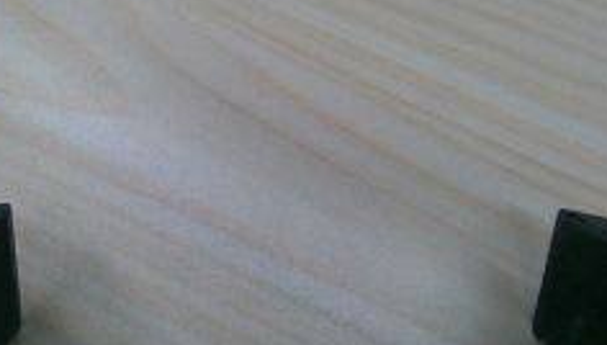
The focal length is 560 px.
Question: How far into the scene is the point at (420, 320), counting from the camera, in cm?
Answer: 10.2 centimetres

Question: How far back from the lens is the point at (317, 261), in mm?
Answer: 104 millimetres

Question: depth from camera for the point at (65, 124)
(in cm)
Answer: 11.1 centimetres

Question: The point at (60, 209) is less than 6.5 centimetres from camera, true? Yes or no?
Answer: no

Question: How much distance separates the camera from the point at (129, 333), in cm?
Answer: 9.3 centimetres

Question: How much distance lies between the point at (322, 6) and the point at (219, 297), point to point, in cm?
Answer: 7.5 centimetres

